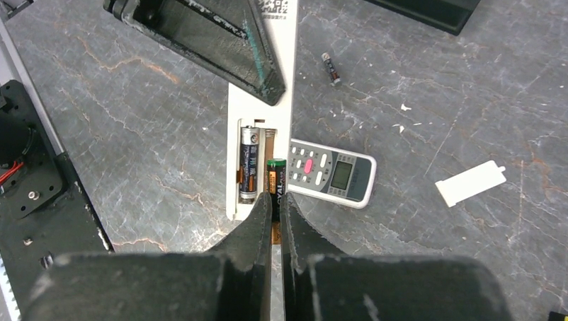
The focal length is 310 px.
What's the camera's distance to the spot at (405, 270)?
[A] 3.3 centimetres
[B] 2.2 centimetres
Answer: [A] 3.3 centimetres
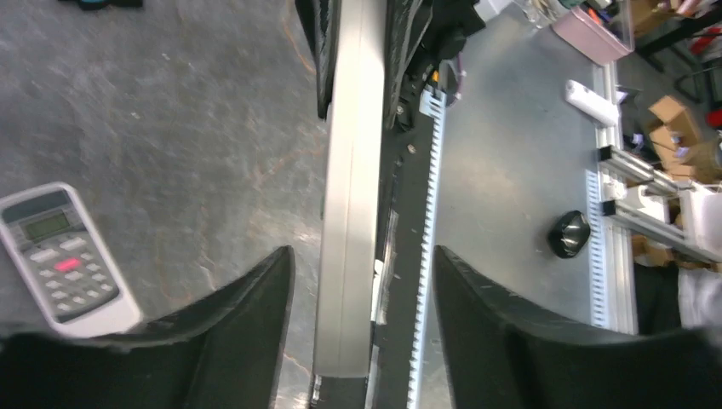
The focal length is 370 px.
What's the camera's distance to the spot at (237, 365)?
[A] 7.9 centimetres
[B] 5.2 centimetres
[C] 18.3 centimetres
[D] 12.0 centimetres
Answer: [A] 7.9 centimetres
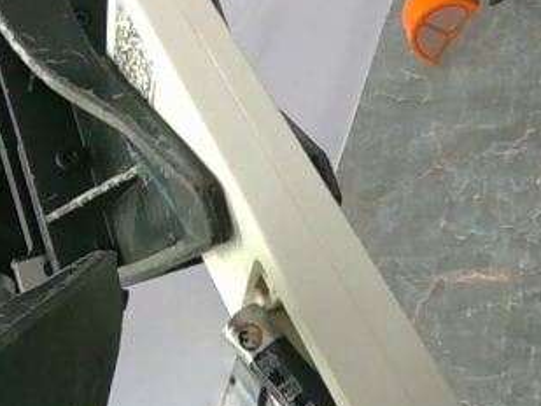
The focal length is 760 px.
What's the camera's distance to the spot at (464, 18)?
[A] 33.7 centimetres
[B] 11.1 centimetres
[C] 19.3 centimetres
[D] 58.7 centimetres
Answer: [D] 58.7 centimetres
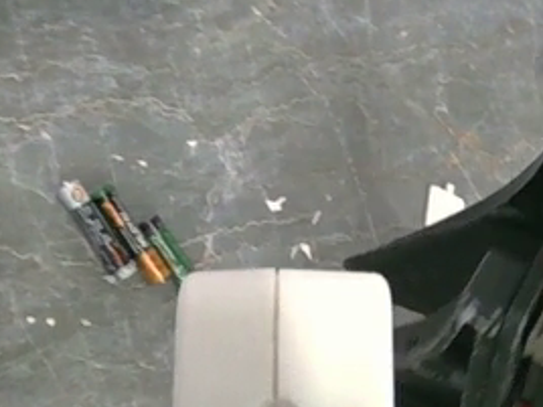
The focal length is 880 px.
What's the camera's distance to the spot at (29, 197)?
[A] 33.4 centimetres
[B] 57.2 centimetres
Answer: [A] 33.4 centimetres
